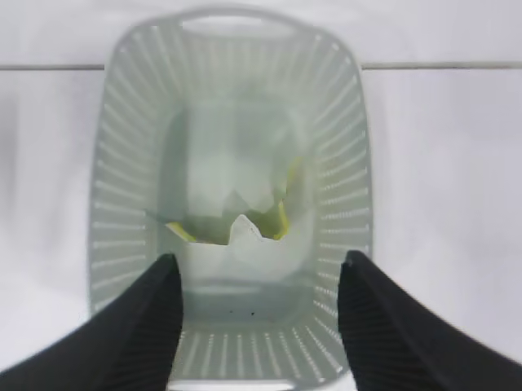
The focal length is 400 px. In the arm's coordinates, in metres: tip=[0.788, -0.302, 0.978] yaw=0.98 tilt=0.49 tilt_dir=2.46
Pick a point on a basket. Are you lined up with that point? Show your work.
Basket: pixel (123, 204)
Going straight down, the gripper lands at: (242, 228)
Offset right in the picture: about -0.078 m
Offset up in the picture: about 0.019 m
Picture right, in the arm's axes = (cos(yaw), sin(yaw)) = (cos(0.98), sin(0.98)) = (0.557, 0.830)
Picture up, in the arm's axes = (-sin(yaw), cos(yaw)) = (-0.830, 0.557)
Move = offset right * picture right + offset up * picture up = -0.078 * (0.557, 0.830) + 0.019 * (-0.830, 0.557) = (-0.059, -0.054) m
Goal = tip + move = (0.788, -0.302) + (-0.059, -0.054) = (0.729, -0.356) m
Distance to move = sqrt((-0.059)^2 + (-0.054)^2) = 0.080 m
Lined up (within 0.02 m)? 0.080 >= 0.02, so no
